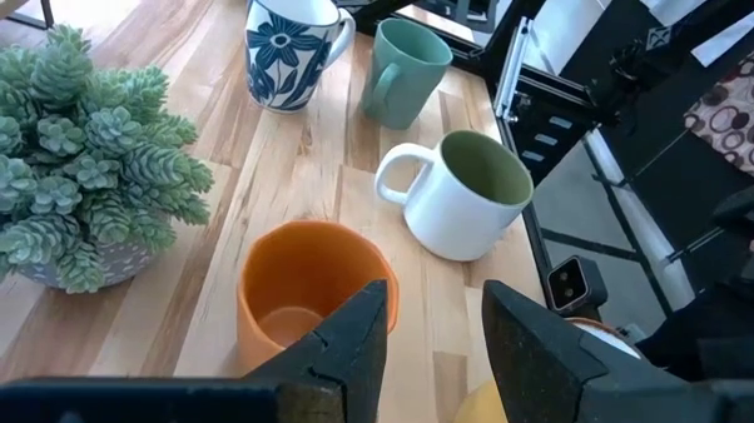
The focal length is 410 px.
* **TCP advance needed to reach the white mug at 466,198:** 23.1 centimetres
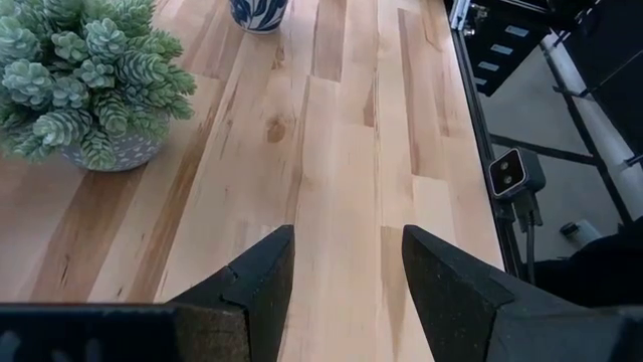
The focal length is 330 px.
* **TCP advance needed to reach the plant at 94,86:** 10.9 centimetres
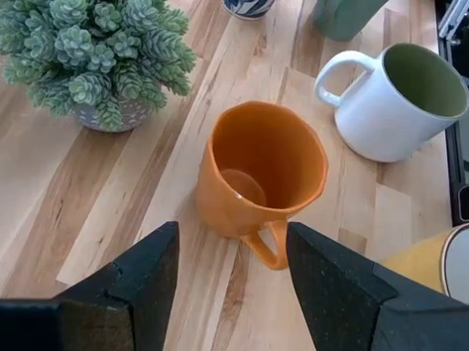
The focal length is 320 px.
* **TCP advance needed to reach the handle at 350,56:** 24.3 centimetres
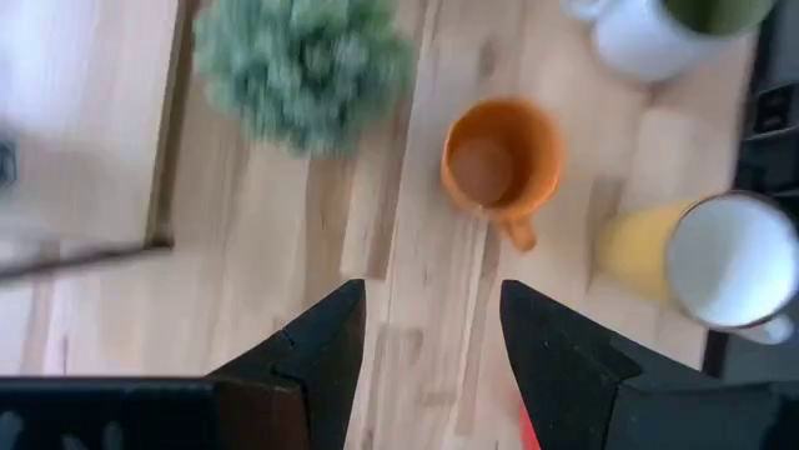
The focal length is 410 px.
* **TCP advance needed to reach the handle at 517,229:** 18.8 centimetres
